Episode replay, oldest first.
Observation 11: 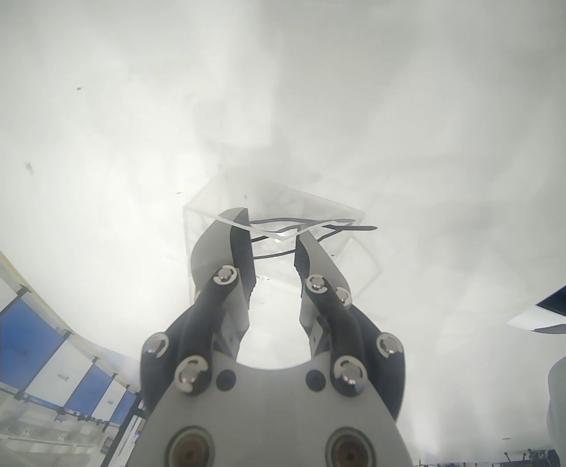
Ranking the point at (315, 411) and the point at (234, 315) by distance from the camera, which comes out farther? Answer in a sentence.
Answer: Ranking the point at (315, 411) and the point at (234, 315) by depth, the farther comes out as the point at (234, 315).
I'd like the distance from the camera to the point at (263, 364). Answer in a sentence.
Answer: The point at (263, 364) is at a depth of 326 millimetres.
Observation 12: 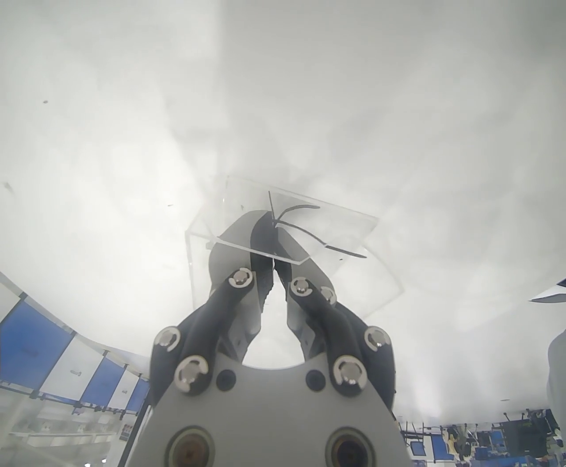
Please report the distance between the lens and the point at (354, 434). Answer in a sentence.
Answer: The z-distance from the camera to the point at (354, 434) is 47 millimetres.
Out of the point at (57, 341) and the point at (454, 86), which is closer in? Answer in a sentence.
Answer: The nearer to the camera, of the point at (57, 341) and the point at (454, 86), is the point at (454, 86).
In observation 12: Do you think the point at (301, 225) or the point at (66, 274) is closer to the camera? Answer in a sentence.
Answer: Of the point at (301, 225) and the point at (66, 274), the one in front from the camera's view is the point at (301, 225).
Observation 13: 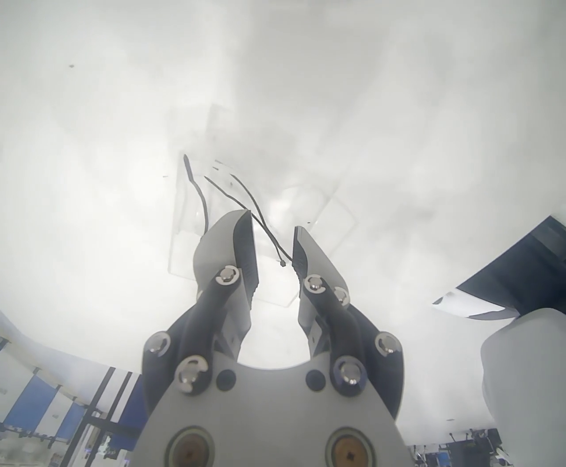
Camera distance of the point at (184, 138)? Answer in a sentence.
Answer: The z-distance from the camera to the point at (184, 138) is 130 millimetres.
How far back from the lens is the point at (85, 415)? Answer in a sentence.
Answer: The distance between the lens and the point at (85, 415) is 727 millimetres.
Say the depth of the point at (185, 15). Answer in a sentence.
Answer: The distance between the lens and the point at (185, 15) is 93 millimetres.
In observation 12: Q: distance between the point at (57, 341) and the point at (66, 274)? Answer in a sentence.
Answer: A string stretched from the point at (57, 341) to the point at (66, 274) would measure 4518 millimetres.
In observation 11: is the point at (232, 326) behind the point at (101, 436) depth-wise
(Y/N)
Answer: N.
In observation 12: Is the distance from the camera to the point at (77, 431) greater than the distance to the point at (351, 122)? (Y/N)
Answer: Y.
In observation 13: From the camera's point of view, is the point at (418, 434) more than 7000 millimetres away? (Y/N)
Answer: N.
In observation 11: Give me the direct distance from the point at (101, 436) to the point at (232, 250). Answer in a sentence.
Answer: The distance separating the point at (101, 436) and the point at (232, 250) is roughly 6740 millimetres.
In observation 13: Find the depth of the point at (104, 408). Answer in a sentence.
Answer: The distance from the camera to the point at (104, 408) is 3825 millimetres.
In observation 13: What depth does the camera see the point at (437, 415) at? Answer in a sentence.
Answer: The depth of the point at (437, 415) is 2587 millimetres.
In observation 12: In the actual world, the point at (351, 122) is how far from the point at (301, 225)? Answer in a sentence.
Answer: The 3D distance between the point at (351, 122) and the point at (301, 225) comes to 61 millimetres.
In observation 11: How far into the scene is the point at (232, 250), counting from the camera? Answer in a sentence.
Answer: The camera is separated from the point at (232, 250) by 99 millimetres.
